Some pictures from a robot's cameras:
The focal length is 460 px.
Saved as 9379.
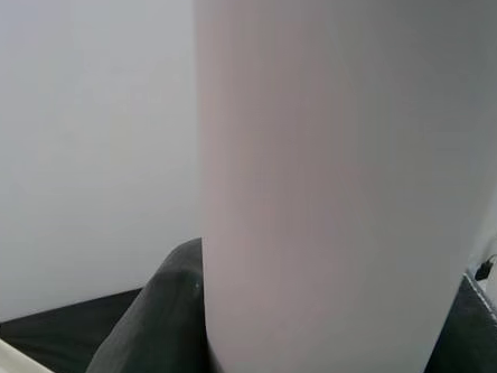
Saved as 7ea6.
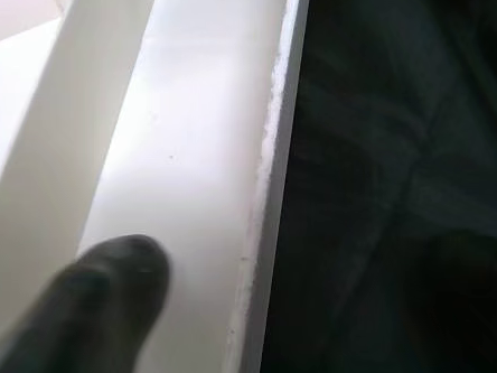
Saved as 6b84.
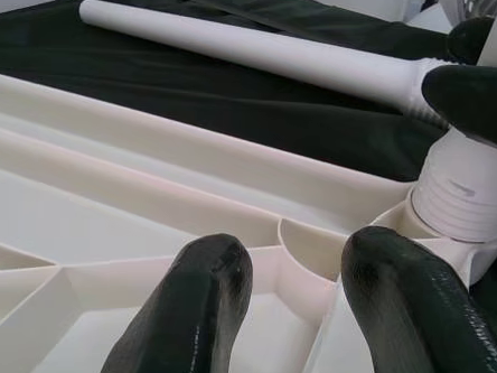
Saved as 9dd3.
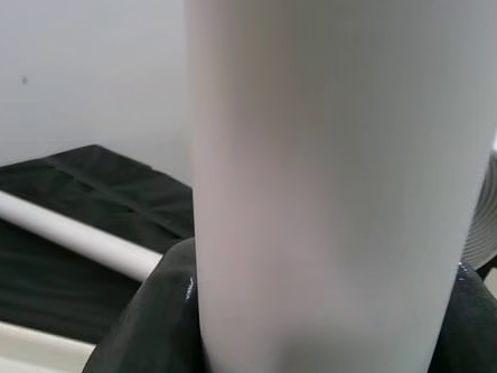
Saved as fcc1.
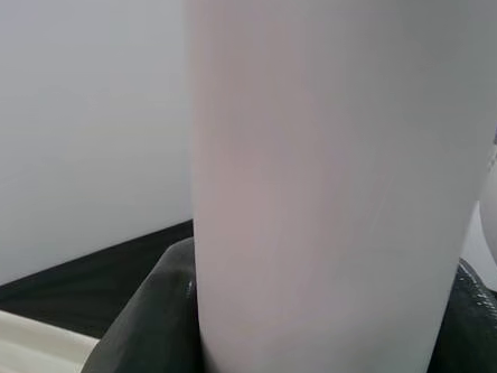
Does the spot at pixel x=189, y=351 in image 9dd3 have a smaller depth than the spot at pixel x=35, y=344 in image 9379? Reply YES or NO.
YES

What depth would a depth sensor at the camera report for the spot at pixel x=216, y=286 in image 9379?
57 millimetres

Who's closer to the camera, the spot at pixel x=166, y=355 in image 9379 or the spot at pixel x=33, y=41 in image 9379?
the spot at pixel x=166, y=355 in image 9379

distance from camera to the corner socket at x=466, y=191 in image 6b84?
180 millimetres

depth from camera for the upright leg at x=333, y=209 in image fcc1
50 millimetres

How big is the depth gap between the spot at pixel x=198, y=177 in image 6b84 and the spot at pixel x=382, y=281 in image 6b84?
179 millimetres

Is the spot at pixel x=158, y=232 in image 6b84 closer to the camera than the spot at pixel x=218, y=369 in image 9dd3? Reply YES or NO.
NO

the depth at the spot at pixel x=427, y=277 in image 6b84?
69 millimetres

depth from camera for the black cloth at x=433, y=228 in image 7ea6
126 millimetres

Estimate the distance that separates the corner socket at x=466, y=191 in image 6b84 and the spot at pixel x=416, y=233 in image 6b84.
28 millimetres

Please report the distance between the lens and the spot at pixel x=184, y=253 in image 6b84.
85 millimetres

